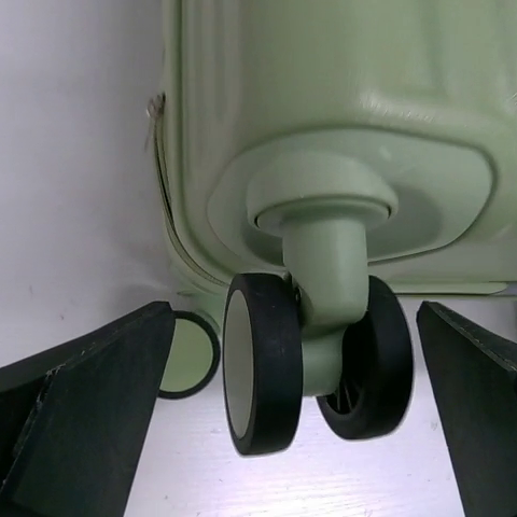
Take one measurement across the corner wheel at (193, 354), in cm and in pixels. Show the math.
Real size ~ 5.4 cm
Edges: (185, 397), (201, 316)
Size in pixels = sqrt((201 - 185)**2 + (397 - 316)**2) = 83 px
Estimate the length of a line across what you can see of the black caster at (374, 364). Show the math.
Real size ~ 2.3 cm
Edges: (343, 351), (412, 380)
Size in pixels = sqrt((412 - 343)**2 + (380 - 351)**2) = 75 px
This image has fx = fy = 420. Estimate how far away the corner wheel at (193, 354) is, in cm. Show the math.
Depth = focal length * real size / size in pixels = 420 * 5.4 / 83 = 27.3 cm
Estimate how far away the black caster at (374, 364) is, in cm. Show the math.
Depth = focal length * real size / size in pixels = 420 * 2.3 / 75 = 12.9 cm
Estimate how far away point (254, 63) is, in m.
0.120
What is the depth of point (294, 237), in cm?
12.4
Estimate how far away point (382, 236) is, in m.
0.145
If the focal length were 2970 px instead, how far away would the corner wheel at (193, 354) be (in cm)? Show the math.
Depth = focal length * real size / size in pixels = 2970 * 5.4 / 83 = 193.2 cm
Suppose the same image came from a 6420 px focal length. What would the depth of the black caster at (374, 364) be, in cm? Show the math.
Depth = focal length * real size / size in pixels = 6420 * 2.3 / 75 = 196.9 cm
